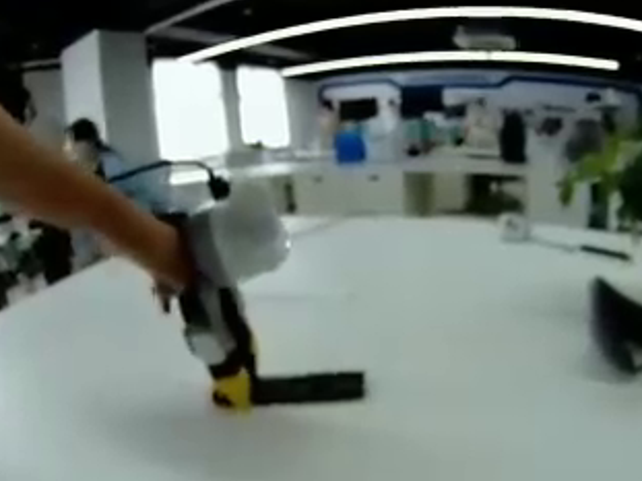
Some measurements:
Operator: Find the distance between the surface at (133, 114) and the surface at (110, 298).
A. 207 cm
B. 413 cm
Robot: B
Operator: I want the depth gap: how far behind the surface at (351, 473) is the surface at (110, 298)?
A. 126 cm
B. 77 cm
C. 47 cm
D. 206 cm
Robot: C
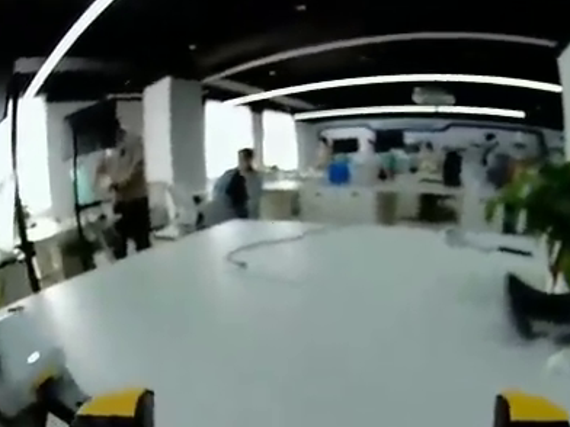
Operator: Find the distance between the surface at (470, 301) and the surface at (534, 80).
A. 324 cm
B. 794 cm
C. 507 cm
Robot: C
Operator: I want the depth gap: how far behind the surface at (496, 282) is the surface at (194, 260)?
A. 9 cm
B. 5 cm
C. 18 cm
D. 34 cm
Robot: D
